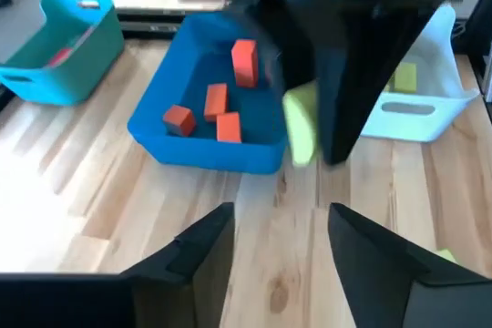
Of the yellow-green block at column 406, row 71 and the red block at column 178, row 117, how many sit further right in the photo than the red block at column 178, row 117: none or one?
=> one
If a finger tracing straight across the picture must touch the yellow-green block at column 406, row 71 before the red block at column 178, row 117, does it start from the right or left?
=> right
